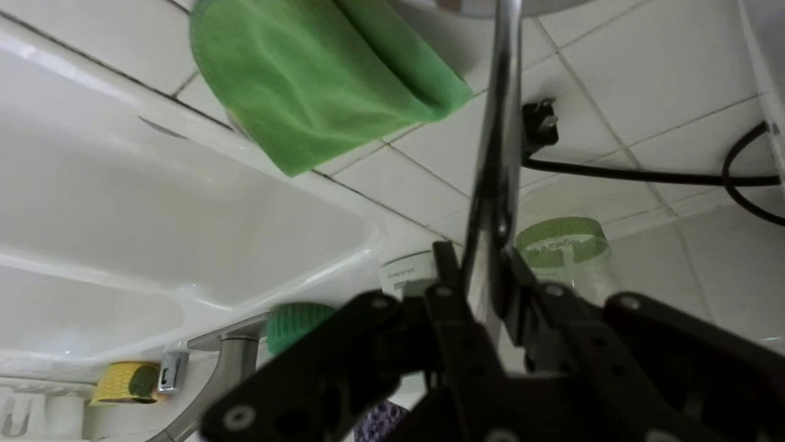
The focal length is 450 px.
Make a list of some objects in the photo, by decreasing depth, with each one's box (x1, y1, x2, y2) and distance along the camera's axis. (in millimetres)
- white container: [46, 395, 85, 440]; 1071 mm
- metal faucet: [147, 312, 270, 442]; 664 mm
- white sink: [0, 23, 383, 371]; 592 mm
- white container: [381, 251, 438, 299]; 452 mm
- white container: [516, 217, 619, 305]; 334 mm
- black power cord: [522, 99, 785, 227]; 250 mm
- green cloth: [190, 0, 472, 176]; 203 mm

